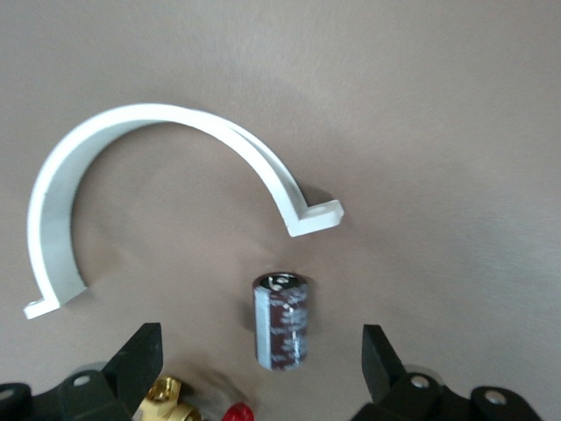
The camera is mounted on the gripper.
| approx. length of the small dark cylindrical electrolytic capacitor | 0.053 m |
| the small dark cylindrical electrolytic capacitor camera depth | 0.179 m |
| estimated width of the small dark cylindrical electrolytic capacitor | 0.029 m |
